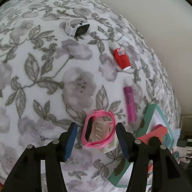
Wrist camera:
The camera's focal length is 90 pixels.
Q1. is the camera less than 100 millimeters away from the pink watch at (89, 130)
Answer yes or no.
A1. no

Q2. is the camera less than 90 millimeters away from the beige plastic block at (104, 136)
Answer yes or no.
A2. no

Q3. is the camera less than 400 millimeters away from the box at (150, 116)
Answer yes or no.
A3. yes

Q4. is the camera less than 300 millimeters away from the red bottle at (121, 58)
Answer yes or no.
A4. yes

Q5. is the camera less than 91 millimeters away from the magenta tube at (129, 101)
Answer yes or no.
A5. no

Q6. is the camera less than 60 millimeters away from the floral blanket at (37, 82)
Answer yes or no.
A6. no

